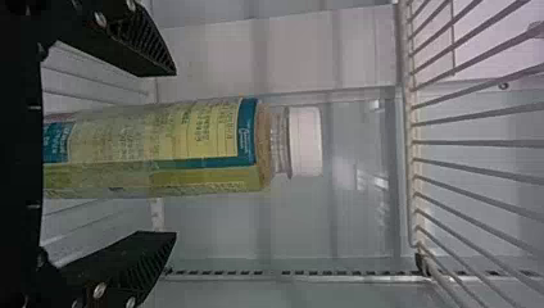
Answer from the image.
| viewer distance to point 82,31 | 11.6 cm |
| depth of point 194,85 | 31.4 cm |
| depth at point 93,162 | 15.1 cm |
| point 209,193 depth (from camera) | 16.1 cm |
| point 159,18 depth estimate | 32.2 cm |
